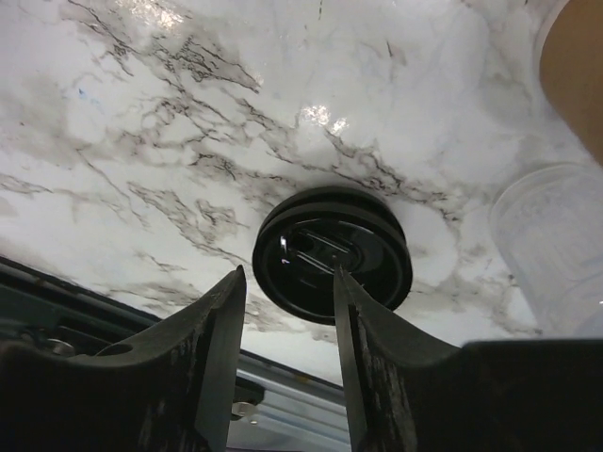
The black lid, relative to the gripper: left side or right side?
=> Right.
how far ahead of the gripper tips is the black lid along its axis
=> 5.2cm.
